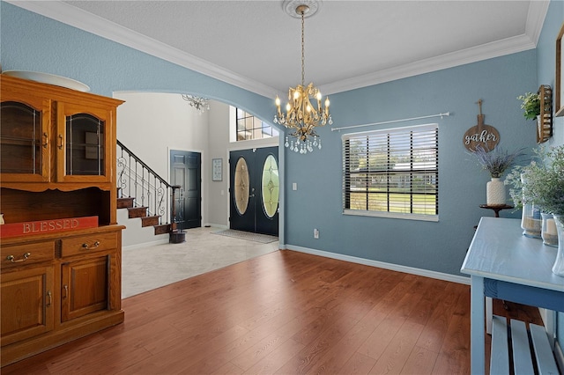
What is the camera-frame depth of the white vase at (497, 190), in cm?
296.1
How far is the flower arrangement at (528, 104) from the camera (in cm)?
248.0
